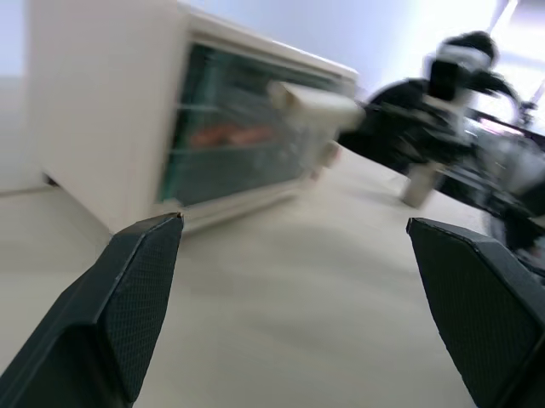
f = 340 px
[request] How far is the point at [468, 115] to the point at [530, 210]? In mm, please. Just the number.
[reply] 118
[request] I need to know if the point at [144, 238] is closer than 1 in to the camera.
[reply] no
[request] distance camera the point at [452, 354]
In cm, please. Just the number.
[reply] 7.6
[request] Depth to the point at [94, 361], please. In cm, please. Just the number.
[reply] 5.8
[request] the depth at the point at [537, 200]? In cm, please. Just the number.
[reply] 33.1
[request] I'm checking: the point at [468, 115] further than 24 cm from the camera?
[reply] yes
